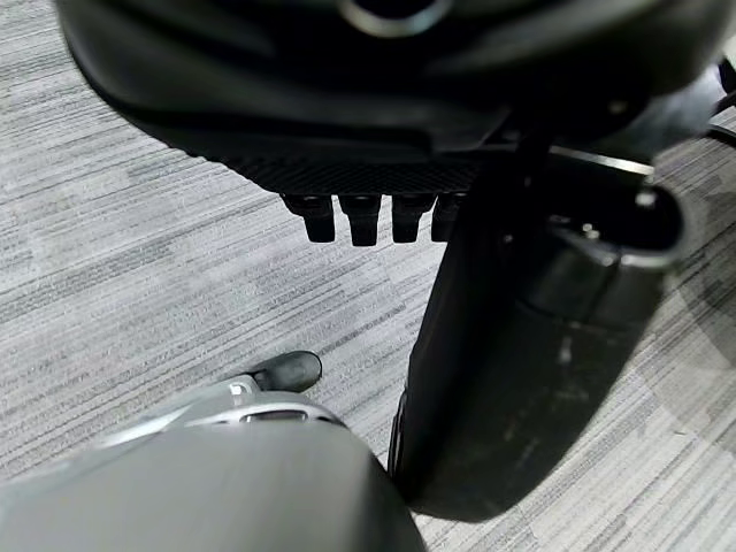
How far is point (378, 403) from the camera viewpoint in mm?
620

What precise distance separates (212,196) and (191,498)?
2.001 feet

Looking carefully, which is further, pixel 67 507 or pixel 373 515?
pixel 67 507

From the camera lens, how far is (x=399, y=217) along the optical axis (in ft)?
0.466

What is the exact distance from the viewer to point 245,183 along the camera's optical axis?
650 mm

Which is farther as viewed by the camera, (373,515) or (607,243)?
(373,515)

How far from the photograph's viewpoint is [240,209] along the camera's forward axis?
2.091 feet

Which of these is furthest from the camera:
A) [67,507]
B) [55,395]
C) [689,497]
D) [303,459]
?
[689,497]

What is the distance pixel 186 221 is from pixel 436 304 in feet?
2.172

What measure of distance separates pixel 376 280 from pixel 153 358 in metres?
0.388

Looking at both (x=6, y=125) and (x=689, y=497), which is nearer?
(x=6, y=125)

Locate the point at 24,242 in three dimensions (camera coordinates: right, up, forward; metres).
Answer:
(-0.567, 0.075, 0.543)

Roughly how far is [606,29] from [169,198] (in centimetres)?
71.0

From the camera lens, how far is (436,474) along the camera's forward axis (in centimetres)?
7.2

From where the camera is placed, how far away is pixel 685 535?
690 millimetres

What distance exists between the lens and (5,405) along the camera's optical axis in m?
0.493

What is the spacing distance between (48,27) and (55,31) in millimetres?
17

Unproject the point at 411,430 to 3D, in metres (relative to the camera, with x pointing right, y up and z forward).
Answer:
(0.005, -0.030, 0.074)

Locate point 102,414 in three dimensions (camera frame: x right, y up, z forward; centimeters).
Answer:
(-42.0, -18.5, 52.0)

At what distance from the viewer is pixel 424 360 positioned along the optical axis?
0.215 feet

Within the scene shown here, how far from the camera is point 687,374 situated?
0.782 m

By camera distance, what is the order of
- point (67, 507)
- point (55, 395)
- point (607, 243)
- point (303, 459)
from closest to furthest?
point (607, 243) → point (303, 459) → point (67, 507) → point (55, 395)

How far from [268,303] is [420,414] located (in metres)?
0.582
